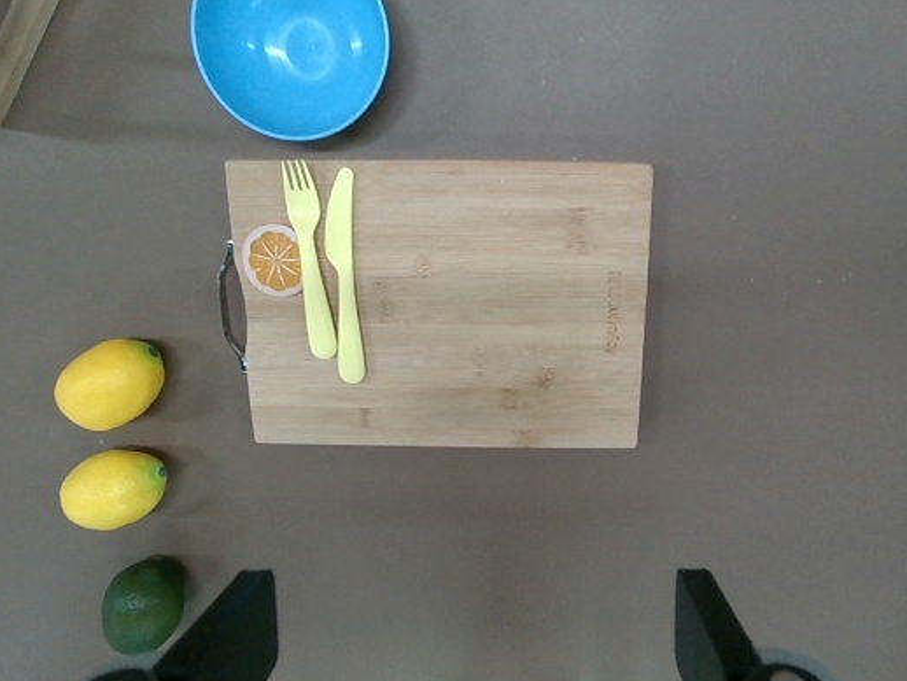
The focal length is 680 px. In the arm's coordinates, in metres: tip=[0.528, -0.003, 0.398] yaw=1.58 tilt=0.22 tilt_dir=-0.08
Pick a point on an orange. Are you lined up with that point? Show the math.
Orange: pixel (272, 259)
Spot straight below the gripper: (515, 258)
Gap right in the picture ~ -0.192 m
Gap up in the picture ~ 0.003 m
Picture right, in the arm's axes = (cos(yaw), sin(yaw)) = (cos(1.58), sin(1.58)) = (-0.009, 1.000)
Picture up, in the arm's axes = (-sin(yaw), cos(yaw)) = (-1.000, -0.009)
Move = gap right * picture right + gap up * picture up = -0.192 * (-0.009, 1.000) + 0.003 * (-1.000, -0.009) = (-0.001, -0.192) m
Goal = tip + move = (0.528, -0.003) + (-0.001, -0.192) = (0.527, -0.195) m
Distance to move = sqrt((-0.001)**2 + (-0.192)**2) = 0.192 m
Lined up (within 0.02 m)? 0.192 >= 0.02, so no
